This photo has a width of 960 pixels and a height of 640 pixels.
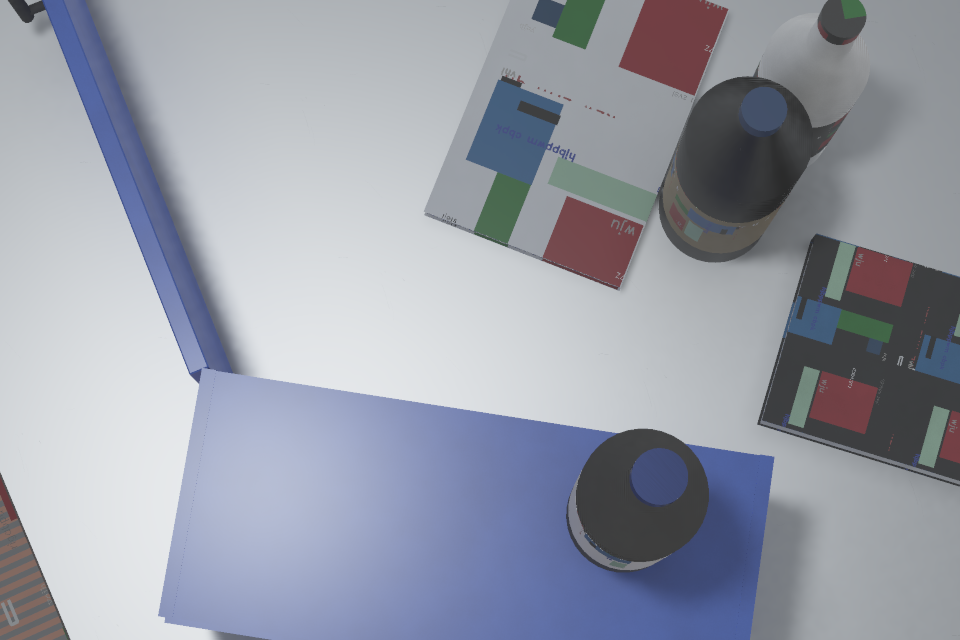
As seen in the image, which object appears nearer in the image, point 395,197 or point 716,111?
point 716,111

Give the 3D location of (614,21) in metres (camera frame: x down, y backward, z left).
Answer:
(-0.239, -1.722, -0.108)

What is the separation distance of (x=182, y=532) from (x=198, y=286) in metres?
0.32

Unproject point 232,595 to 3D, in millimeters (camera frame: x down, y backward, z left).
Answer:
(182, -1424, 164)

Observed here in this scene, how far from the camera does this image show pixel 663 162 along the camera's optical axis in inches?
67.08

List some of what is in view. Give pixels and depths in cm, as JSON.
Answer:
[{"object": "bottle", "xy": [734, 168], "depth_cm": 145.5}]

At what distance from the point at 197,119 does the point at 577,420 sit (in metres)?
0.39

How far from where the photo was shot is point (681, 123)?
1.71m

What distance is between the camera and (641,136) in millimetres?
1707

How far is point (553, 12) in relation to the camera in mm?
1723

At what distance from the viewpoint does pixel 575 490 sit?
1.29 metres

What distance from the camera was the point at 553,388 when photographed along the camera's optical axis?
169.1 centimetres

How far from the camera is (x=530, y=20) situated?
172.2cm

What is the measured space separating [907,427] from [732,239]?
204 mm

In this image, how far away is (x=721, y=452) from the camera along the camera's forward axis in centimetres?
143.9

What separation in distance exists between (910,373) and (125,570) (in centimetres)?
62.7

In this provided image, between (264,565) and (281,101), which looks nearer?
(264,565)

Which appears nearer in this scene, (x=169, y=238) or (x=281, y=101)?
(x=169, y=238)
